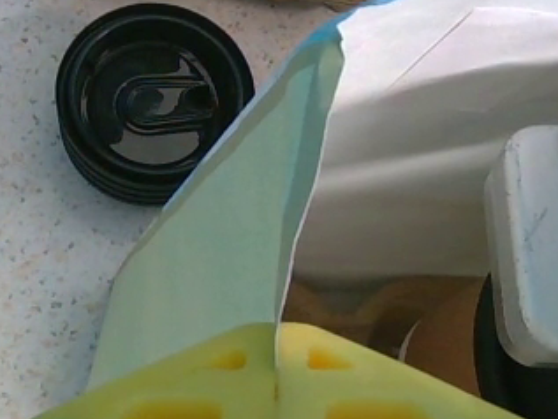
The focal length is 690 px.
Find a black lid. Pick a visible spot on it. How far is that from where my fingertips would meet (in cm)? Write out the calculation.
Where the fingertips would meet: at (276, 361), depth: about 9.3 cm
Black lid: at (152, 80), depth: about 33.1 cm
Forward = object depth - fingertip depth = 33.1 - 9.3 = 23.8 cm
Right of the fingertips: about -5.7 cm
Down from the fingertips: about -4.9 cm
Distance = sqrt(forward^2 + right^2 + down^2) = sqrt(23.8^2 + (-5.7)^2 + (-4.9)^2) = 25.0 cm
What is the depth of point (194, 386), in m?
0.072
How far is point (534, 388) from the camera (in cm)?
19.1
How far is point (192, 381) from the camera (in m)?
0.074
